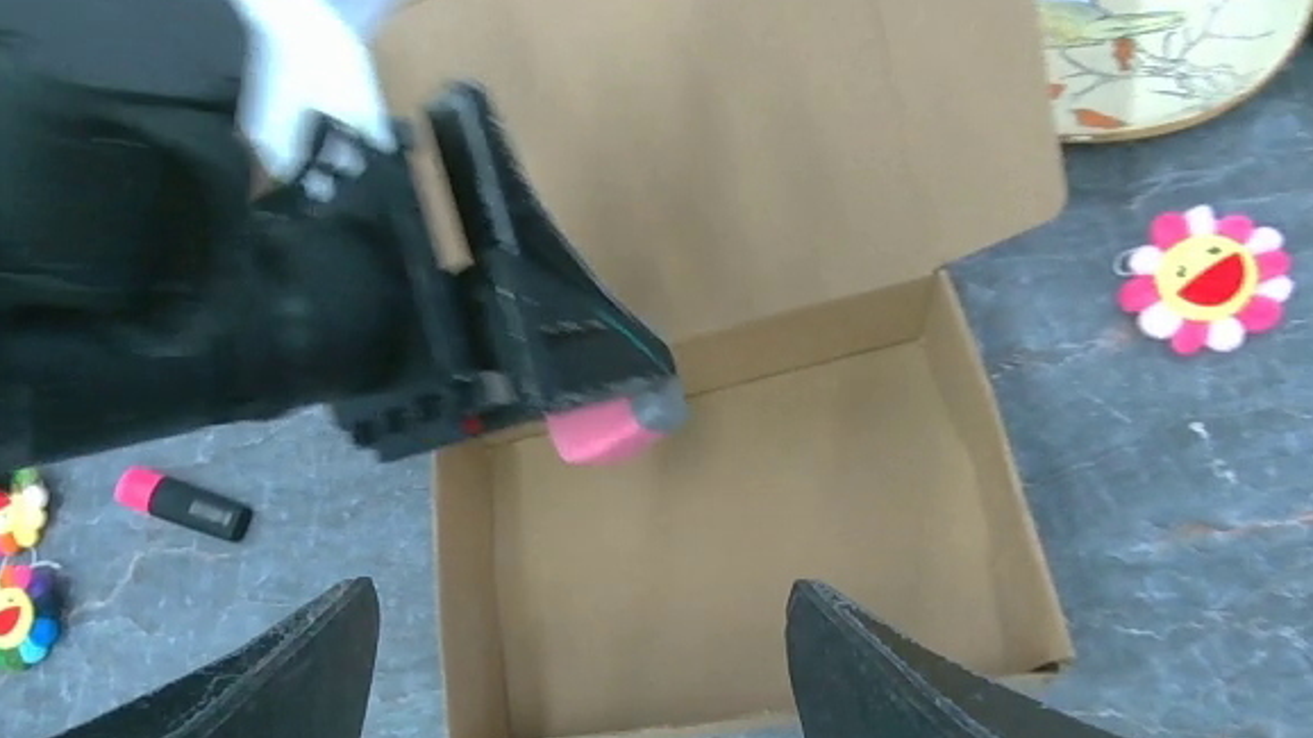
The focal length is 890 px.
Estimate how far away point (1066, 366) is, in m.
0.425
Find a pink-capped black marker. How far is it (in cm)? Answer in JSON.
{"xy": [148, 491], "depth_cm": 57.5}
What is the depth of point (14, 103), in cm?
14.6
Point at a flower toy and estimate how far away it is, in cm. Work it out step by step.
Location: (1209, 282)
Opposite edges: (1187, 356), (1225, 215)
Apparent size = √((1225 - 1187)² + (356 - 215)²) = 146 px
True size ≈ 6.6 cm
Depth = focal length × true size / apparent size = 890 × 6.6 / 146 = 40.2 cm
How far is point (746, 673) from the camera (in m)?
0.427
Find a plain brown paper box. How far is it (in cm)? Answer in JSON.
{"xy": [768, 128], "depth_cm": 38.8}
